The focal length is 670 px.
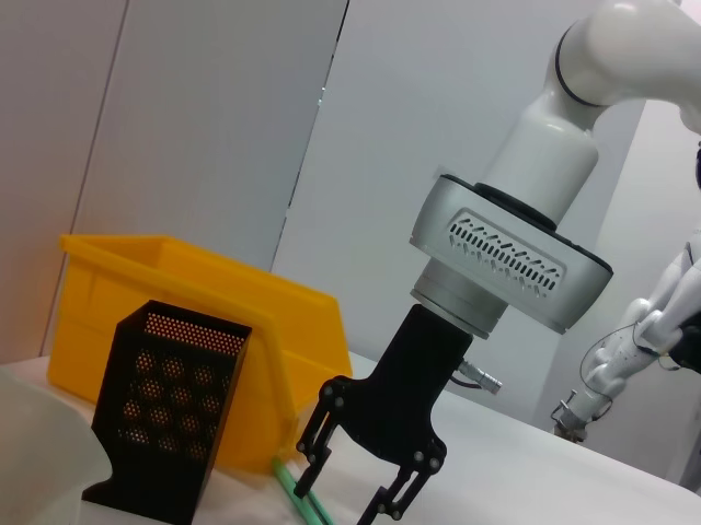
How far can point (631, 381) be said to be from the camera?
246.7 centimetres

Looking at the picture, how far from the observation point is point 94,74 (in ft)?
1.74

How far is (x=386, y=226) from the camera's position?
90.3 cm

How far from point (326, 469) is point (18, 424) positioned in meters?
0.24

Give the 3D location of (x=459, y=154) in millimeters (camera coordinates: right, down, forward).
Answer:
(152, -145, 871)

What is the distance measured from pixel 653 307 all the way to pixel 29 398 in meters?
1.99

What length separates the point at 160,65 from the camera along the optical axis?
59.9cm

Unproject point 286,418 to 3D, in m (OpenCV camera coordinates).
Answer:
(-0.039, 0.105, 0.459)

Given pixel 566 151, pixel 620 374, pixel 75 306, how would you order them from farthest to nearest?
pixel 620 374 > pixel 75 306 > pixel 566 151

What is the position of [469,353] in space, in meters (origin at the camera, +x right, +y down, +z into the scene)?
(0.167, 0.117, 0.883)

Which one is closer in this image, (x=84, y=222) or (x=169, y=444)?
(x=169, y=444)

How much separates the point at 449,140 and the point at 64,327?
0.55m

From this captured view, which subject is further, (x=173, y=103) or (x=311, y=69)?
(x=311, y=69)

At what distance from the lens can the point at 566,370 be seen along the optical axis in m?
2.51

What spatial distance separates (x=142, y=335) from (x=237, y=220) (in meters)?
0.45

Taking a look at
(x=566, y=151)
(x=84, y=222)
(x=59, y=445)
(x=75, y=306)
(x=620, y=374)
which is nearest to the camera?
(x=59, y=445)

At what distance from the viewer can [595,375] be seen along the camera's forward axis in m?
1.93

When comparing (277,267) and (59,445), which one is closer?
(59,445)

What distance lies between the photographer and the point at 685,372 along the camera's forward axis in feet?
7.90

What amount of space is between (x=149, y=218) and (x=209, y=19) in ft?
0.66

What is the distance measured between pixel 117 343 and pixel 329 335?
23.1 cm

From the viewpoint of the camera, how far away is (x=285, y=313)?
588 millimetres

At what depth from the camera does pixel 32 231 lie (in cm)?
52.6
